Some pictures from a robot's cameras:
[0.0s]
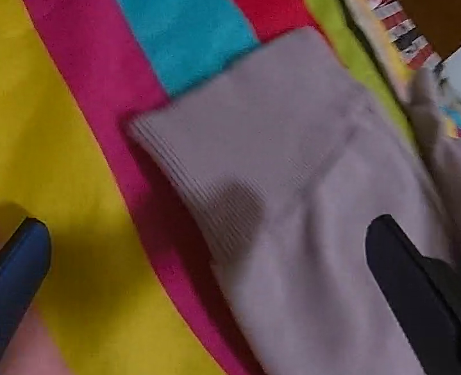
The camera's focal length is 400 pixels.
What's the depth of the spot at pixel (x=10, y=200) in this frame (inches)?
4.5 inches
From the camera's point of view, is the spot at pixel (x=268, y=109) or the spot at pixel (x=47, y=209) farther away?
the spot at pixel (x=268, y=109)
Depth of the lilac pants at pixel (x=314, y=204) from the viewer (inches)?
6.4 inches
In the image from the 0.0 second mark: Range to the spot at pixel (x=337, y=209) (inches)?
6.6 inches
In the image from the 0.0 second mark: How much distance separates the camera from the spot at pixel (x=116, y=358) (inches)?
4.4 inches
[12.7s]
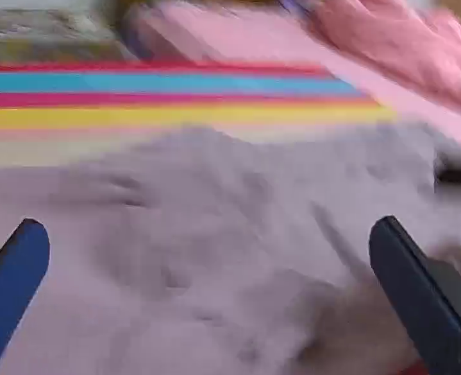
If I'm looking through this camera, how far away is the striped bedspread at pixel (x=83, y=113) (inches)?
15.7 inches
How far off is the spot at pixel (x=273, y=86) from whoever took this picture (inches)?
23.1 inches
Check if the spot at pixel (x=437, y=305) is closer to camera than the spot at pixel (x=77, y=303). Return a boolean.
true
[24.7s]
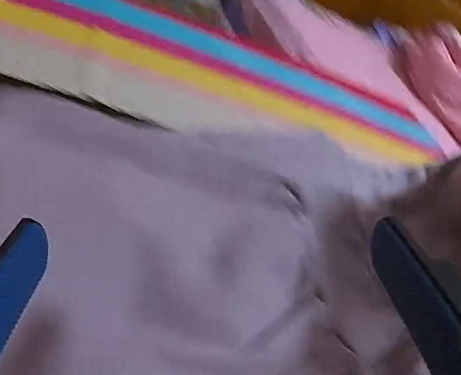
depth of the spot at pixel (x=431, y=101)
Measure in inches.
44.9 inches
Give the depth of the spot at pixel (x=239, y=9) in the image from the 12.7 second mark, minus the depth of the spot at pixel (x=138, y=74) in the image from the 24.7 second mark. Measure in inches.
42.0 inches
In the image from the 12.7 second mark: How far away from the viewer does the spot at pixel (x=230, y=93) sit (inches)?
20.6 inches
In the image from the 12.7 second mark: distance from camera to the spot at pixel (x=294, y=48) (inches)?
44.3 inches
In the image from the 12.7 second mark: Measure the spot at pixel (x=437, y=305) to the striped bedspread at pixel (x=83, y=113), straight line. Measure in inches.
15.4 inches
